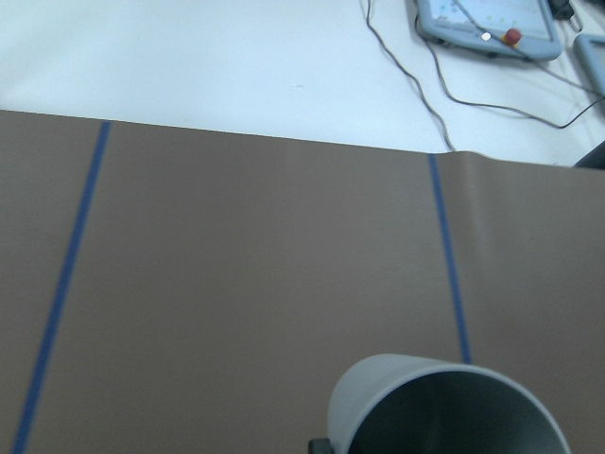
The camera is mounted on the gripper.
[INFO] the surface at <156, 427> or the surface at <137, 233> in front: The surface at <156, 427>.
[INFO] measured depth of the surface at <441, 22>: 84 cm.
[INFO] foreground pick, the surface at <485, 140> vs the surface at <486, 235>: The surface at <486, 235>.
[INFO] the surface at <535, 375> distance to camera: 46 cm.
[INFO] the surface at <376, 206> camera range: 52 cm.
